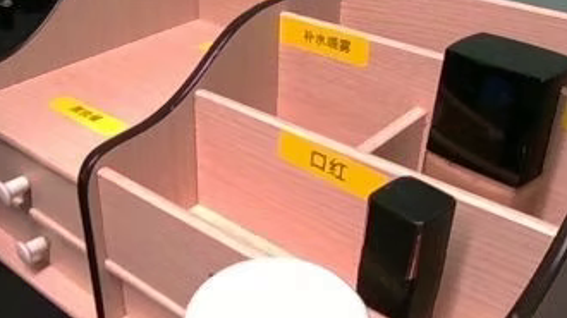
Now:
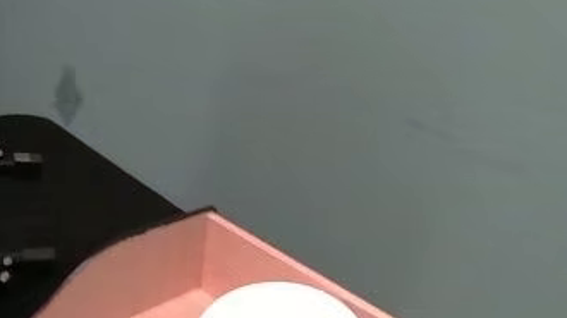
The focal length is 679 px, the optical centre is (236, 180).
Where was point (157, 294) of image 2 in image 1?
[156, 19]
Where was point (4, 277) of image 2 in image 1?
[6, 3]
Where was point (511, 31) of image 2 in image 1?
out of view
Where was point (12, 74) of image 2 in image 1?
out of view
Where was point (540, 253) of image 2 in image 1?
out of view
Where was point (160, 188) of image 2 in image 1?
out of view
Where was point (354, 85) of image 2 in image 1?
out of view
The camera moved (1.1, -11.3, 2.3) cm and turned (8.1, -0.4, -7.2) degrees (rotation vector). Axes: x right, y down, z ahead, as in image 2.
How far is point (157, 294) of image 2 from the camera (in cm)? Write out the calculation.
Same point in image 1: (156, 19)
Lens distortion: small
Without the rotation = (156, 19) rotated by (-8.1, 0.4, 7.2) degrees = (177, 109)
Shift in y = 109 - 294 = -185 px
Pixels from centre = 109 - 180 = -71 px
Depth = (focal length * move down - pixels from centre * move ahead) / shift = (679 * (-11.3) - (-71) * 2.3) / (-185) = (-7672.7 - (-163.3)) / (-185) = -7509.4 / (-185) = 40.6 cm
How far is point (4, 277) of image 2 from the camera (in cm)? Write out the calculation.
Same point in image 1: (6, 3)
Lens distortion: small
Without the rotation = (6, 3) rotated by (-8.1, 0.4, 7.2) degrees = (35, 77)
Shift in y = 77 - 277 = -200 px
Pixels from centre = 77 - 180 = -103 px
Depth = (focal length * move down - pixels from centre * move ahead) / shift = (679 * (-11.3) - (-103) * 2.3) / (-200) = (-7672.7 - (-236.9)) / (-200) = -7435.8 / (-200) = 37.2 cm
